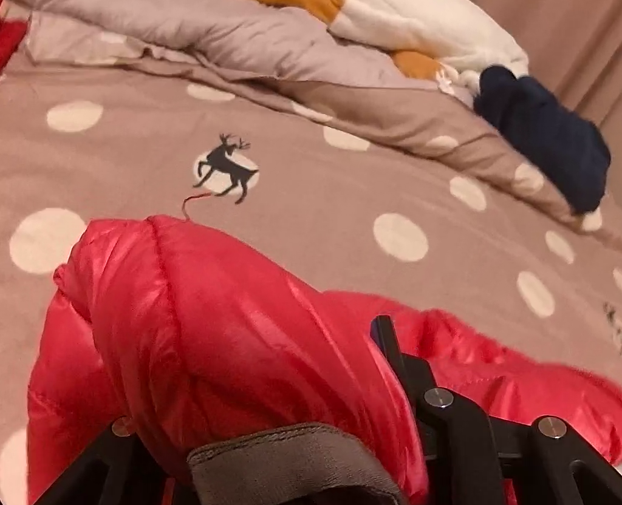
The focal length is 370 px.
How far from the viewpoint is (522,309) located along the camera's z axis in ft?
1.203

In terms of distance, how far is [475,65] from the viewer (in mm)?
587

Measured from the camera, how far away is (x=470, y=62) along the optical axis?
58.4 centimetres

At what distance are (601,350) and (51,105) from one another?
2.365 feet

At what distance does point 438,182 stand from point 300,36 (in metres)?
0.289

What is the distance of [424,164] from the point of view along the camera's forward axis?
0.501 metres

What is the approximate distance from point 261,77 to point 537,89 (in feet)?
1.469

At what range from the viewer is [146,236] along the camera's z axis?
8.9cm

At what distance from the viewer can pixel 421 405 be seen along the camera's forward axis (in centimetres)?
7.5

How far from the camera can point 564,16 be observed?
0.884 metres

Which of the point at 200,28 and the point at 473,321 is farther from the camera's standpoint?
the point at 200,28

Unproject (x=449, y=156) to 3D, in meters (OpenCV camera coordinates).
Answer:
(0.198, -0.137, 0.502)

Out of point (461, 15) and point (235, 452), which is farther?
point (461, 15)

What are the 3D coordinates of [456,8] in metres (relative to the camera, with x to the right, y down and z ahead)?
(0.268, -0.464, 0.566)

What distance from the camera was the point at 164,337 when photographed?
0.065 meters

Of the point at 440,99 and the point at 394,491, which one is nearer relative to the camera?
the point at 394,491

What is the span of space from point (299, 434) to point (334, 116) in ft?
1.528
